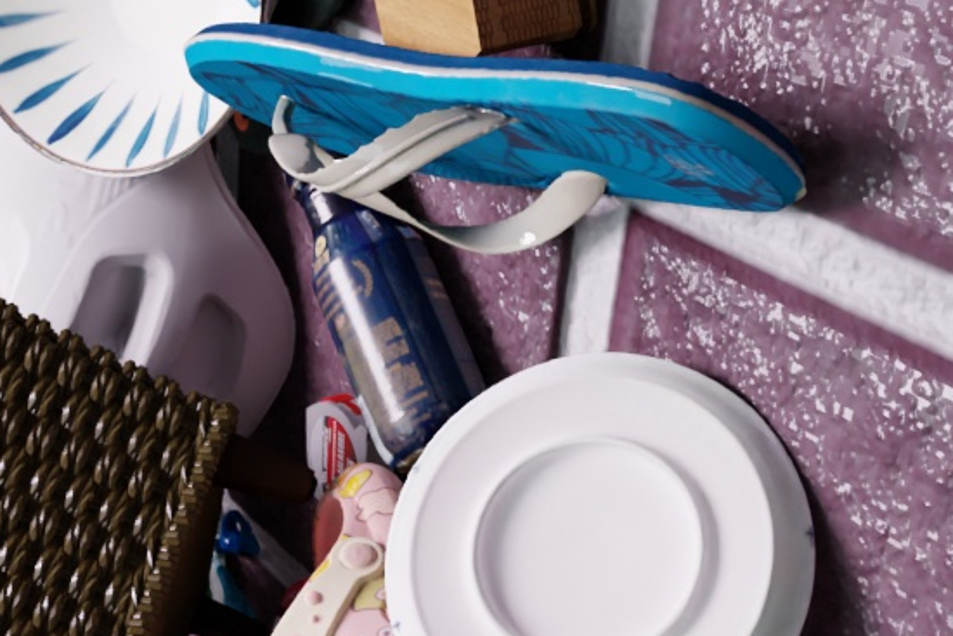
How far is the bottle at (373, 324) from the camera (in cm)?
71.8
